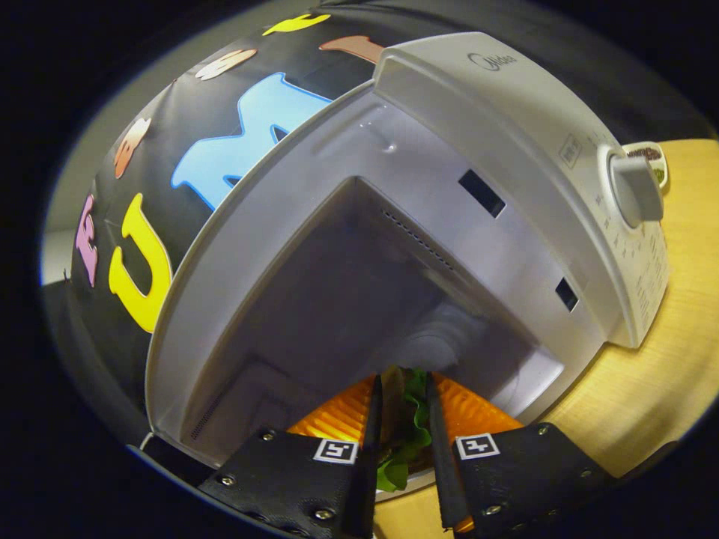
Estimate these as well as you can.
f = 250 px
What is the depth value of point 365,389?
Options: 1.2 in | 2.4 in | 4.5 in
4.5 in
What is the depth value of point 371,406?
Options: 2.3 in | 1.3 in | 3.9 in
3.9 in
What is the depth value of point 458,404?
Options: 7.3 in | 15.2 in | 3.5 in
3.5 in
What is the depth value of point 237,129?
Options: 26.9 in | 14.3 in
14.3 in
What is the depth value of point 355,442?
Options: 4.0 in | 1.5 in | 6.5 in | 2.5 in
2.5 in
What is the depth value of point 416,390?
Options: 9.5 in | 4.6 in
4.6 in
